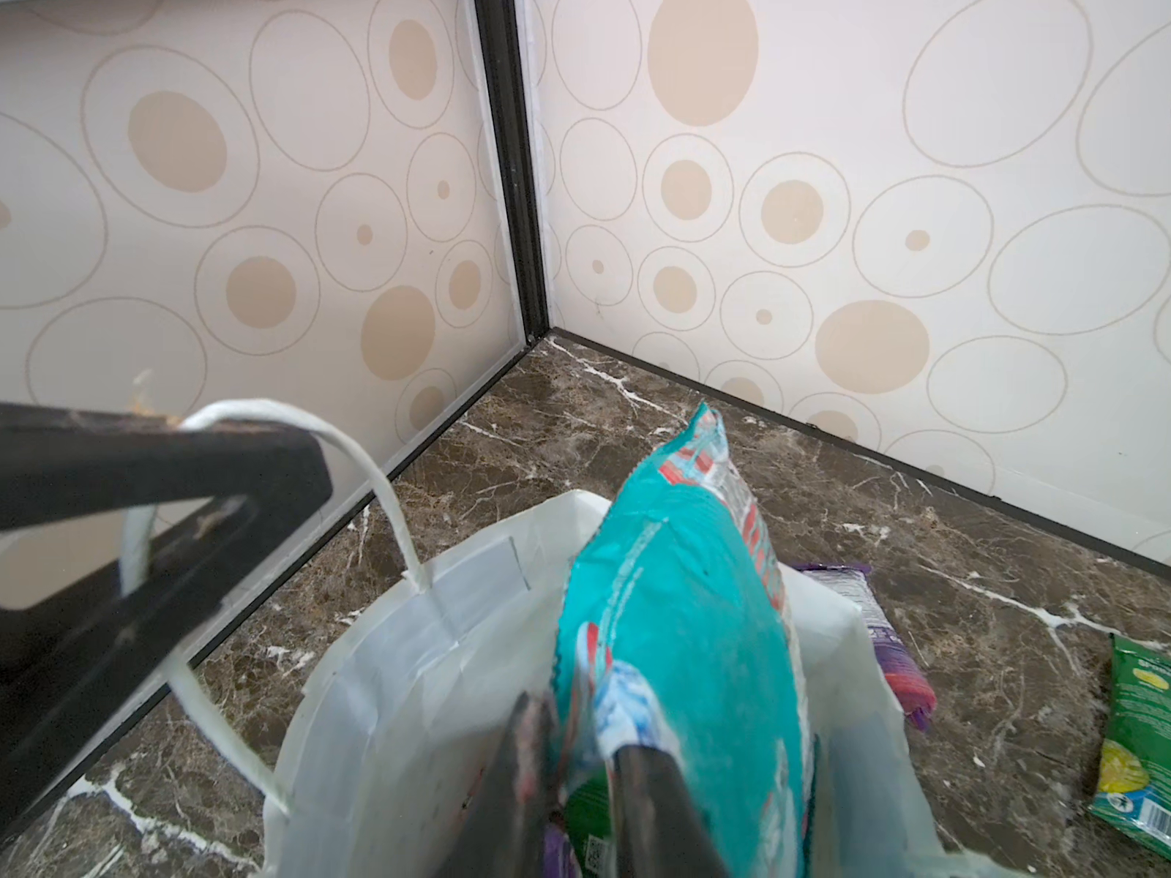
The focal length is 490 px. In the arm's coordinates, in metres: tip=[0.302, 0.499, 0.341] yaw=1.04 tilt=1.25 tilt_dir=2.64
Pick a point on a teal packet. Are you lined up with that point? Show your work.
Teal packet: at (676, 672)
Where the gripper would land if lowered straight down: (575, 714)
Gap right in the image ~ 0.020 m
Gap up in the image ~ 0.002 m
Image right, in the arm's axes = (cos(yaw), sin(yaw)) = (cos(1.04), sin(1.04)) = (0.506, 0.862)
Image up, in the arm's axes = (-sin(yaw), cos(yaw)) = (-0.862, 0.506)
Move = gap right * image right + gap up * image up = 0.020 * (0.506, 0.862) + 0.002 * (-0.862, 0.506) = (0.008, 0.018) m
New position = tip + move = (0.302, 0.499) + (0.008, 0.018) = (0.310, 0.517) m
Distance to move = sqrt(0.008**2 + 0.018**2) = 0.01970 m
Lined up (within 0.02 m)? 0.01970 < 0.02, so yes
